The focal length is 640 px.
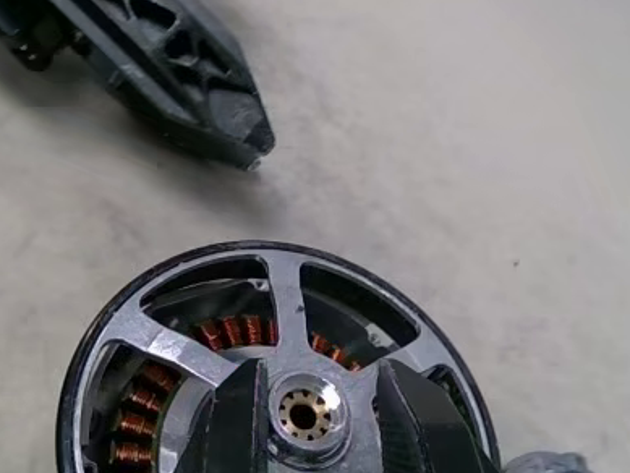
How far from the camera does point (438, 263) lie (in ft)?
0.774

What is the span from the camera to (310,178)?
0.234 m

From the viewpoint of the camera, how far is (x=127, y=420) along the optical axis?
0.360 feet

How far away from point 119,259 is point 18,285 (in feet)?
0.093

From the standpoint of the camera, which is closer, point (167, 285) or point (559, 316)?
point (167, 285)

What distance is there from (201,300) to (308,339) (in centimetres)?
2.3

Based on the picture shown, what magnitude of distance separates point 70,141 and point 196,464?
144 millimetres

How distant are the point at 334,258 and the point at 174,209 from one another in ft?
0.228

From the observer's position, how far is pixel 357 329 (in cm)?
13.8

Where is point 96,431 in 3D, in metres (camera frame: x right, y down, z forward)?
(-0.039, 0.035, 0.108)

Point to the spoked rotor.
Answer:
(277, 433)

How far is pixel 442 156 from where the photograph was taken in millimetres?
289

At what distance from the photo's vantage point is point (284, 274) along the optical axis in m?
0.130

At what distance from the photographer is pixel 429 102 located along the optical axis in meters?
0.315

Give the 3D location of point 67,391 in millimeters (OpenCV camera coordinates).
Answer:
(-44, 27, 107)

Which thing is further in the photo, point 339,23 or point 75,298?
point 339,23

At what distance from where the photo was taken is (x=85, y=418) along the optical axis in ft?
0.346
